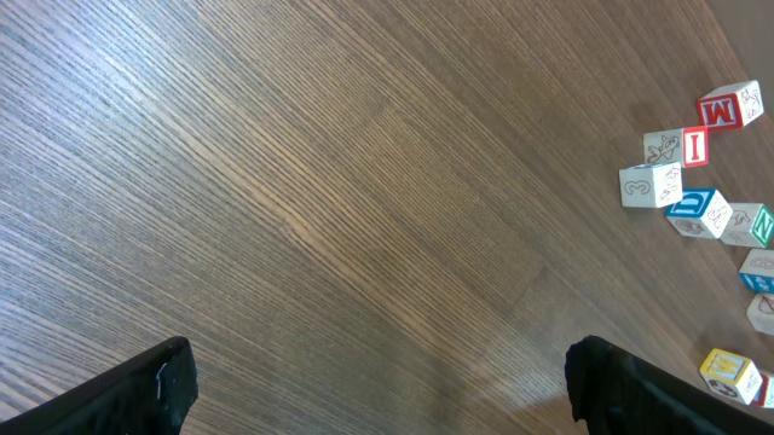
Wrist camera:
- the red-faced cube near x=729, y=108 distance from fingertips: 38.5 cm.
